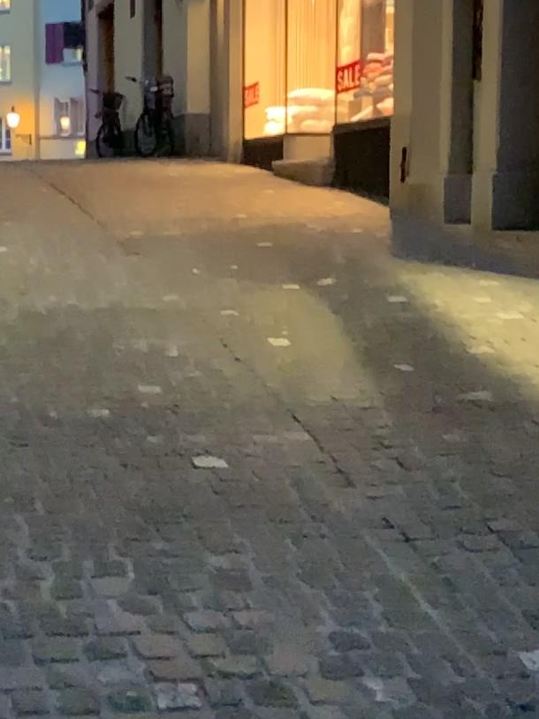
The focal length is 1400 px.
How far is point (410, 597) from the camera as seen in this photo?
336cm

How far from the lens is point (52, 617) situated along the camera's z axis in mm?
3076

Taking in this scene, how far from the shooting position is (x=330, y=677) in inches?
115

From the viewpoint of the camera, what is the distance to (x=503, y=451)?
4.48 m

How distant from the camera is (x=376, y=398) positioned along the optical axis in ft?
16.4

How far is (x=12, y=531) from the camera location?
11.6 feet

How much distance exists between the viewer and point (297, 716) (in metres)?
2.75
